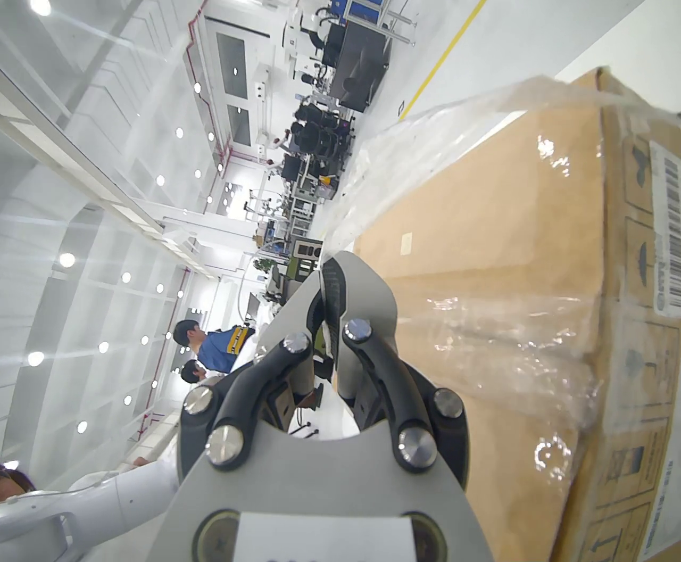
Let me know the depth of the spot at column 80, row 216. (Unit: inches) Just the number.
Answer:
148.7
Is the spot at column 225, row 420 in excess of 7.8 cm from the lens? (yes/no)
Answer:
no
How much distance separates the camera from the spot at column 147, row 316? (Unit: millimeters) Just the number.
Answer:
5532
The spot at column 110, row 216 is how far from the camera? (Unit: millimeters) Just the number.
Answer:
4309
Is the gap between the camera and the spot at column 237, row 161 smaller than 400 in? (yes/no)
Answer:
yes
